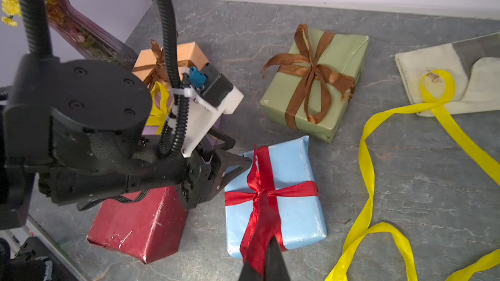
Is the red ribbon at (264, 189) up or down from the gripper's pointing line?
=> Down.
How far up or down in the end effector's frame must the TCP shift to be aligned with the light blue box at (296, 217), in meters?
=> 0.120 meters down.
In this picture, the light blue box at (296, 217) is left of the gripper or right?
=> Right.
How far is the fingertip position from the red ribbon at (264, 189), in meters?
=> Approx. 0.190 meters.
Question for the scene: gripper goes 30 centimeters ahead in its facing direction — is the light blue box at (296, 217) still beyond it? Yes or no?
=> No.
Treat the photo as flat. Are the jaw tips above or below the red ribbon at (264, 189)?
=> Below.
